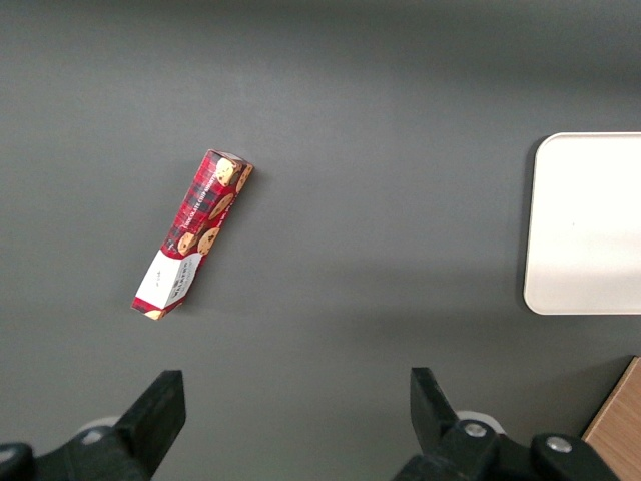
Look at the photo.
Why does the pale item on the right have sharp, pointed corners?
It doesn't; its corners are rounded.

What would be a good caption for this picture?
A robot's black gripper reaches over a grey surface with a few scattered objects.

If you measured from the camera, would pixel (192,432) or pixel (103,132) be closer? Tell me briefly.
Between pixel (192,432) and pixel (103,132), the one closer to the camera is pixel (103,132).

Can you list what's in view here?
Narrow box, pale flat rectangular item, wooden-looking item, black gripper parts, grey surface

